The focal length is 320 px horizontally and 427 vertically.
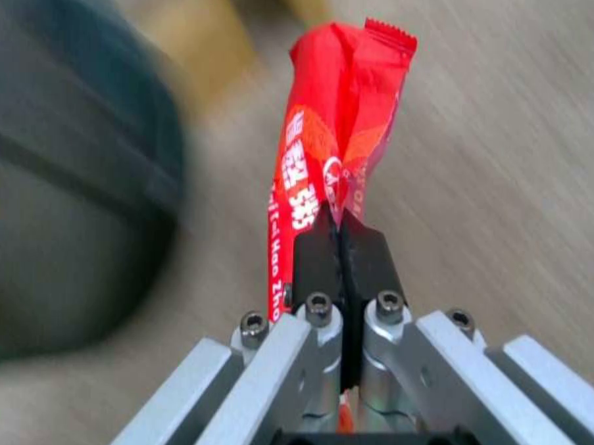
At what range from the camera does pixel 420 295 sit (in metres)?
0.20

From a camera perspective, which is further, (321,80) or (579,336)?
(579,336)

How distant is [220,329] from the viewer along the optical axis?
0.850ft

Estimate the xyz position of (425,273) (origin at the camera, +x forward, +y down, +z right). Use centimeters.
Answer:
(20.6, 2.5, 8.5)

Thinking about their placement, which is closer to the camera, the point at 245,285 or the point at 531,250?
the point at 531,250

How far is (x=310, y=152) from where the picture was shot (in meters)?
0.13

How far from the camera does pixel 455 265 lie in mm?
201

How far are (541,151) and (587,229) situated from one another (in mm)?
48

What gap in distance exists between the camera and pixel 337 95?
0.13m

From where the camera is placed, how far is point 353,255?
0.11 metres

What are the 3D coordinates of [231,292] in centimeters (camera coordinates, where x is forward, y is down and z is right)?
(27.0, 4.5, -5.5)

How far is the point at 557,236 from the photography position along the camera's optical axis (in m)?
0.19

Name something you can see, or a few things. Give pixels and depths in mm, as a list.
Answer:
- red wrapper [331,153]: 126 mm

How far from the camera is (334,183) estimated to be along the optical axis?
0.408ft

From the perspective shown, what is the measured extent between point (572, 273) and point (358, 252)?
6.47 inches

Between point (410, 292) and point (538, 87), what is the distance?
0.16 m

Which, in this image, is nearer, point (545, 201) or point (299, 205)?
point (299, 205)

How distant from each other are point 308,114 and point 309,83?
1.0 centimetres
